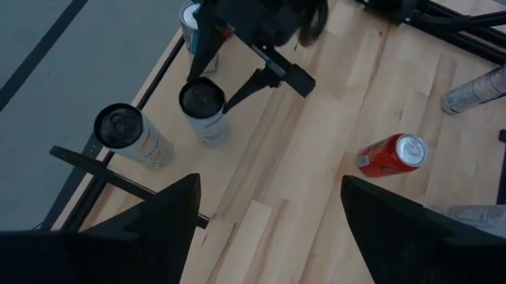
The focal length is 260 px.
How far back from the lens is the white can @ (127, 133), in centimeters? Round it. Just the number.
29
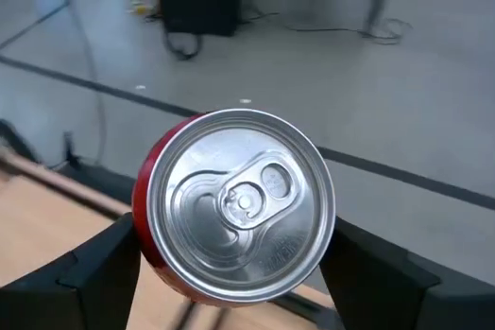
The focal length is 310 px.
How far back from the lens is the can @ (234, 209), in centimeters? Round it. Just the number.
9
